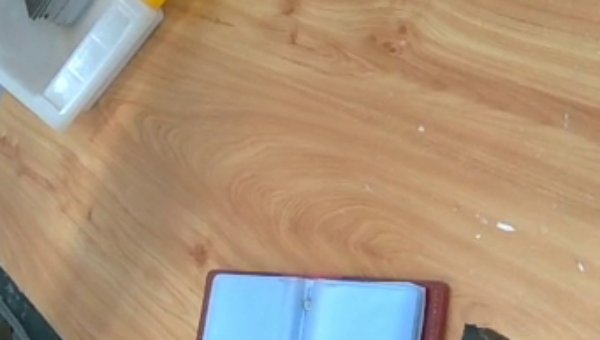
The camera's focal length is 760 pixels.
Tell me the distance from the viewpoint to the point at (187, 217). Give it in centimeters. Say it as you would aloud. forty-eight centimetres
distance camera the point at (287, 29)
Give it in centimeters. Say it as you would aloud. forty-six centimetres
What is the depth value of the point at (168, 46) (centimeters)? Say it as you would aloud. fifty-four centimetres
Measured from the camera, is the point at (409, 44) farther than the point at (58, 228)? no
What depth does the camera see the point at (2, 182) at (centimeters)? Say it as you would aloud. sixty-five centimetres
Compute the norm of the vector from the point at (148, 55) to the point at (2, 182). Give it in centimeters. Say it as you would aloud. twenty centimetres
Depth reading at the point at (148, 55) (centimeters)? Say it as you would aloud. fifty-five centimetres
